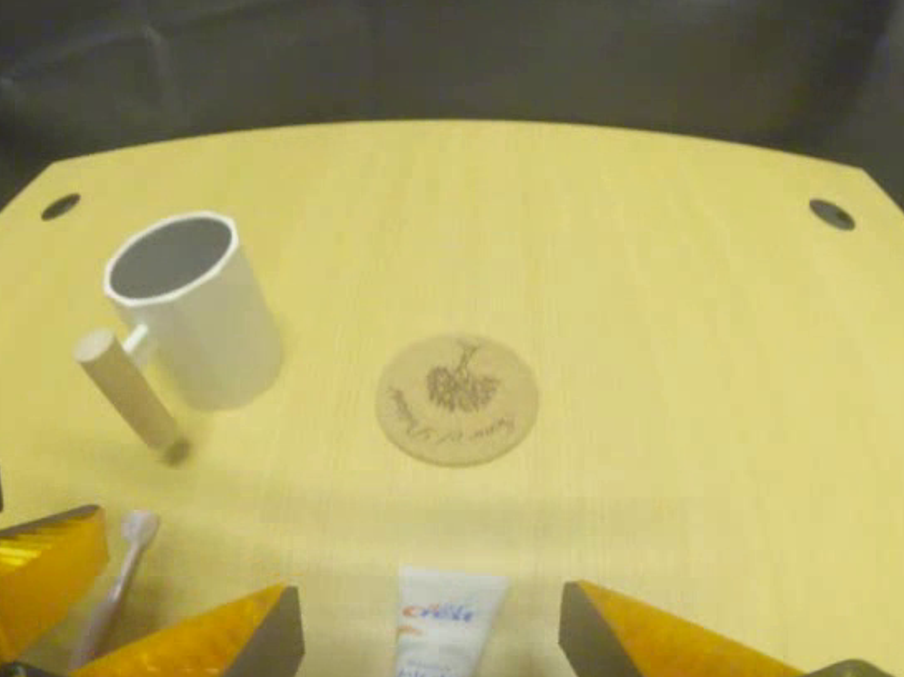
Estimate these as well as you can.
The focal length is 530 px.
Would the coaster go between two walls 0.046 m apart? No
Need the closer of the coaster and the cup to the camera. cup
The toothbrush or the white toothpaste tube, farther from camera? toothbrush
